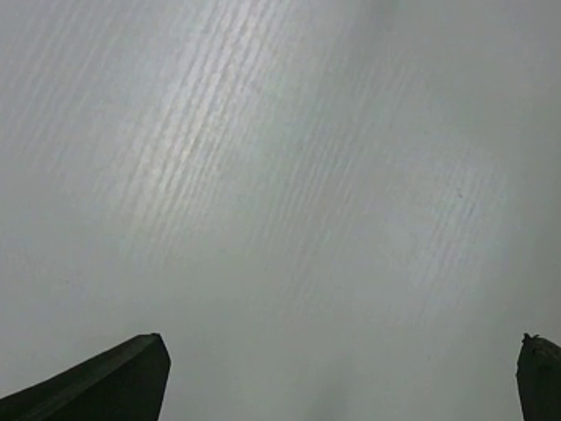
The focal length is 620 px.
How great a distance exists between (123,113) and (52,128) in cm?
3.1

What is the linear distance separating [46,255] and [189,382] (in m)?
0.09

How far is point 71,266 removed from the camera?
0.965ft

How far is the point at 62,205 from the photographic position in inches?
11.66

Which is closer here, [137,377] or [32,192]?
[137,377]

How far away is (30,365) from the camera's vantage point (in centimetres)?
28.7

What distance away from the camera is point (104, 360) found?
0.416 feet

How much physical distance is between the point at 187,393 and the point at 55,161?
0.12m

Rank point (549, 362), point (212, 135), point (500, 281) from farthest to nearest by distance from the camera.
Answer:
point (500, 281) → point (212, 135) → point (549, 362)

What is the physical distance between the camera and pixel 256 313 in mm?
307

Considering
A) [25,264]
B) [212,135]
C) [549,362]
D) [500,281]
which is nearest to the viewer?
[549,362]

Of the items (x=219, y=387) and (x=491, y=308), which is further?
(x=491, y=308)

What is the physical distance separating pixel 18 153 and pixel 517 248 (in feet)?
0.85

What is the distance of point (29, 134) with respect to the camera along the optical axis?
0.974ft

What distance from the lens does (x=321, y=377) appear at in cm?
31.0

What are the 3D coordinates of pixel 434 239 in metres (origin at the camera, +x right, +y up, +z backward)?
(0.084, -0.016, -0.328)

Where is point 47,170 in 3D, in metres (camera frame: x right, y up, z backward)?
(-0.104, 0.017, -0.297)

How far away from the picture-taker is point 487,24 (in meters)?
0.35

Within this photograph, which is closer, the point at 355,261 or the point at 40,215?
the point at 40,215

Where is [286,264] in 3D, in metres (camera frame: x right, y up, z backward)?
(0.004, -0.028, -0.312)

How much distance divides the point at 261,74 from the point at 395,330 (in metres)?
0.15

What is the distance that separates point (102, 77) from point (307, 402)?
18.4 centimetres

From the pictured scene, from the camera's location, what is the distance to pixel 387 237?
323mm
